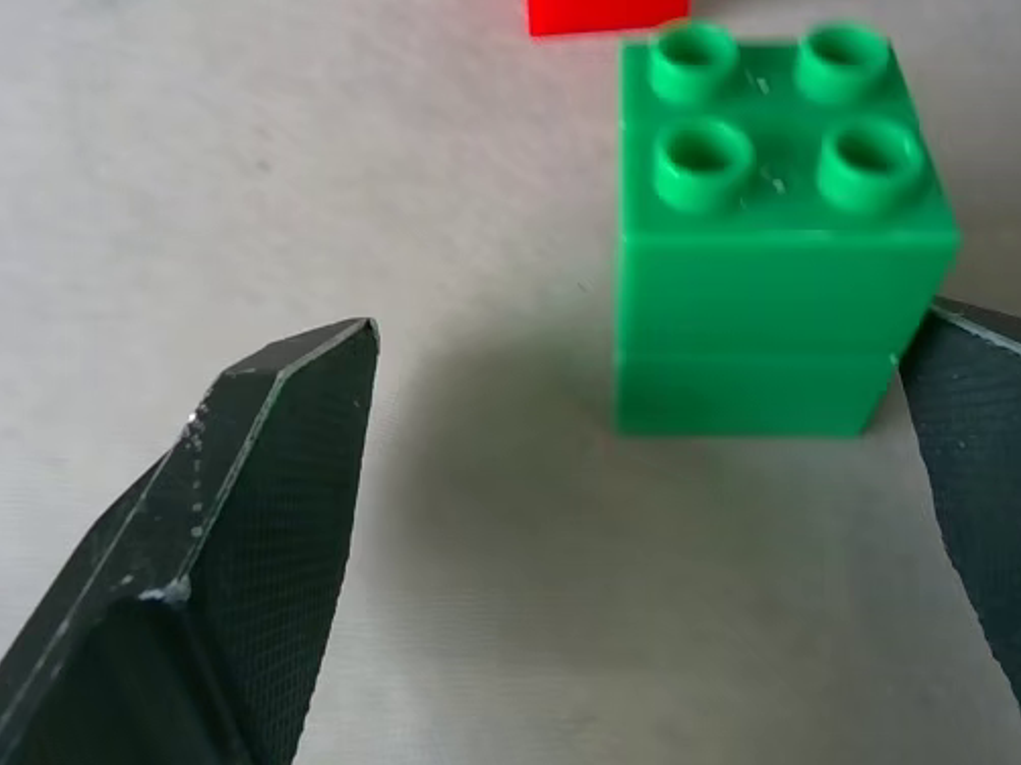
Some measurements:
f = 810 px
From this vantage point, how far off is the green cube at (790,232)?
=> Roughly 78 millimeters
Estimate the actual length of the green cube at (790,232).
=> Roughly 48 millimeters
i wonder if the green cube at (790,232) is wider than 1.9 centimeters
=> Yes
